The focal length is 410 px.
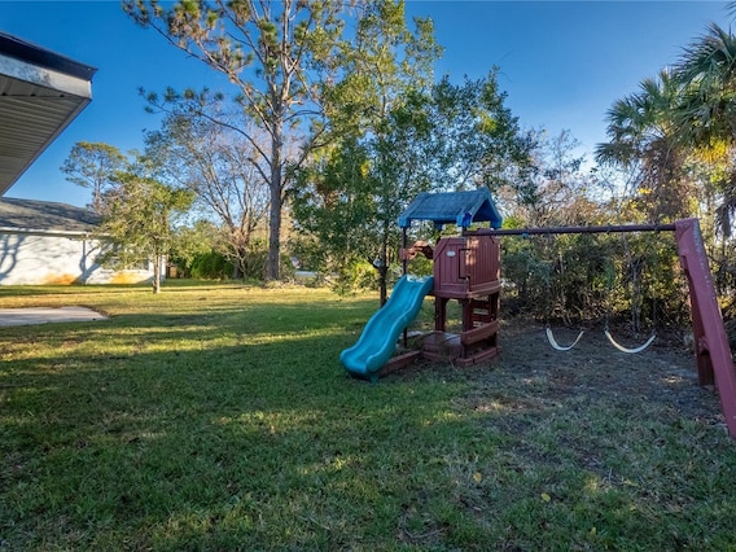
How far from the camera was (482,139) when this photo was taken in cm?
724

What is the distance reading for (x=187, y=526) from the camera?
2157 millimetres

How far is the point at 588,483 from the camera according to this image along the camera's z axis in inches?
99.3

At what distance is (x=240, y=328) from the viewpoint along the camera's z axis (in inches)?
320

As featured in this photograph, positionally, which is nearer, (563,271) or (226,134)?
(563,271)

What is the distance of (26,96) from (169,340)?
531cm

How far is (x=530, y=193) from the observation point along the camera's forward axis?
7.71 m

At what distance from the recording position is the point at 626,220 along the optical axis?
740 cm

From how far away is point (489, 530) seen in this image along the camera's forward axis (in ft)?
6.89

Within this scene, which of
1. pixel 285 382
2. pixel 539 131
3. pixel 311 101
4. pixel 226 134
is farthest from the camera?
pixel 226 134

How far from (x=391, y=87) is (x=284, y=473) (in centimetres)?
1121

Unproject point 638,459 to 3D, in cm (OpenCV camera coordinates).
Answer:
(191, 129, 283)

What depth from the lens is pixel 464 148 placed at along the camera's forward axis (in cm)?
726

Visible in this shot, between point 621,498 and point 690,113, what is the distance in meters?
5.37

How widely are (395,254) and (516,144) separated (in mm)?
2977

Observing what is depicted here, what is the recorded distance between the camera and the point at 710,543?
1.98 meters

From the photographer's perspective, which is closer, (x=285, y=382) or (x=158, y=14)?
(x=285, y=382)

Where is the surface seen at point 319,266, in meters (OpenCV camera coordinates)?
(-0.85, -0.17, 7.22)

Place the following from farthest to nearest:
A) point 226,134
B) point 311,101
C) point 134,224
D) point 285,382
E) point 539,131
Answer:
point 226,134
point 311,101
point 134,224
point 539,131
point 285,382

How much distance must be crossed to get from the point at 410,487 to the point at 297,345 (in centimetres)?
433

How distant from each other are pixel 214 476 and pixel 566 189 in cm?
1023

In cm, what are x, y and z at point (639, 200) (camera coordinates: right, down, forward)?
(503, -140, 743)

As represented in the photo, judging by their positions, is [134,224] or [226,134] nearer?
[134,224]
